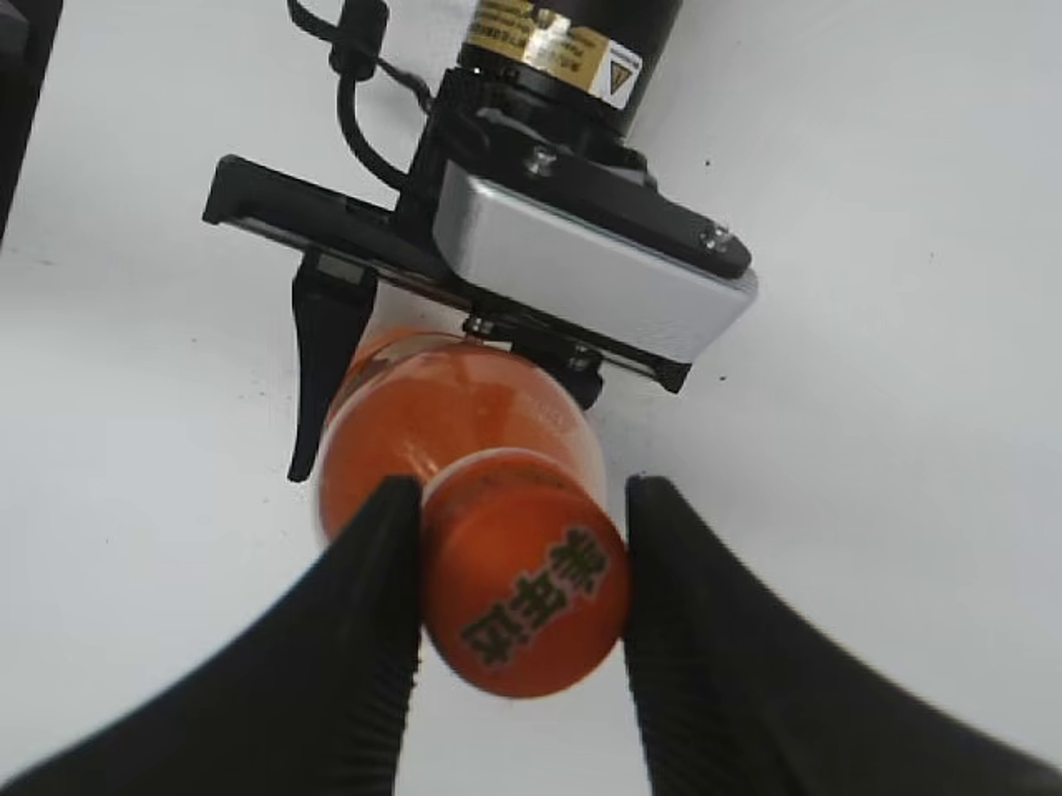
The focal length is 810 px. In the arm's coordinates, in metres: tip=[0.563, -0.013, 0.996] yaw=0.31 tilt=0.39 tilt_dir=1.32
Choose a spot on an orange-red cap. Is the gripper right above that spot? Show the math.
Orange-red cap: pixel (530, 597)
Where the gripper would land: (526, 539)
Gap right in the picture ~ -0.004 m
Gap up in the picture ~ -0.002 m
Picture right, in the arm's axes = (cos(yaw), sin(yaw)) = (cos(0.31), sin(0.31)) = (0.952, 0.305)
Picture up, in the arm's axes = (-sin(yaw), cos(yaw)) = (-0.305, 0.952)
Move = gap right * picture right + gap up * picture up = -0.004 * (0.952, 0.305) + (-0.002) * (-0.305, 0.952) = (-0.003, -0.003) m
New position = tip + move = (0.563, -0.013) + (-0.003, -0.003) = (0.560, -0.016) m
Distance to move = sqrt((-0.003)**2 + (-0.003)**2) = 0.004 m
Lined up (within 0.02 m)? 0.004 < 0.02, so yes
